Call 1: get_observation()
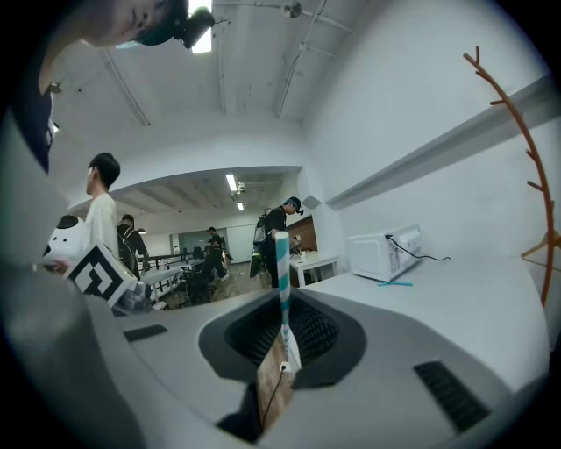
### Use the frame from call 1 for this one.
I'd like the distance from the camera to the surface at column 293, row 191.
3.09 m.

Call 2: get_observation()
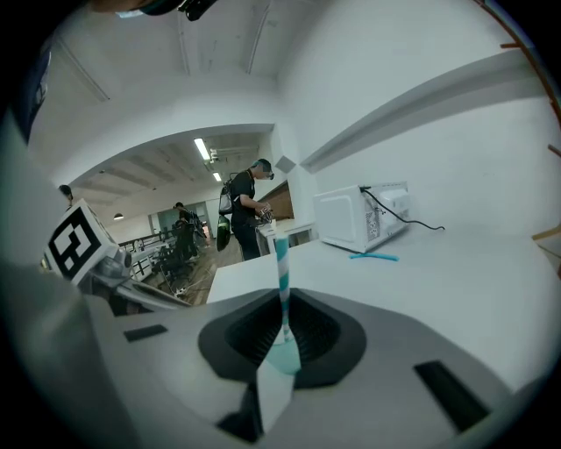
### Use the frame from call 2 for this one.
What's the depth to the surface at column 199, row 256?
3.54 m.

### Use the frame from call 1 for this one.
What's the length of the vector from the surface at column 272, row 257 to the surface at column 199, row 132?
2.20 m.

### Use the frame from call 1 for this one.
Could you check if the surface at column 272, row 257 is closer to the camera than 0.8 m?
No.

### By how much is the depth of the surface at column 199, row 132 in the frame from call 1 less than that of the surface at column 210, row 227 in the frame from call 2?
3.17 m.

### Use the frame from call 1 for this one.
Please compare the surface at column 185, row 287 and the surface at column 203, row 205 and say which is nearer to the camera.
The surface at column 185, row 287.

